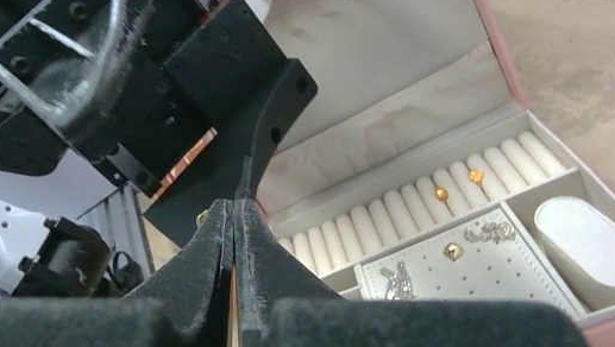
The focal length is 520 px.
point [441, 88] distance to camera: 41.2 cm
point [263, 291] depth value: 8.0 cm
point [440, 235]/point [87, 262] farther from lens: point [87, 262]
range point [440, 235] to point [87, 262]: 31.7 cm
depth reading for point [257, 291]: 8.0 cm
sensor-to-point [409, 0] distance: 37.7 cm
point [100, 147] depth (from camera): 20.6 cm
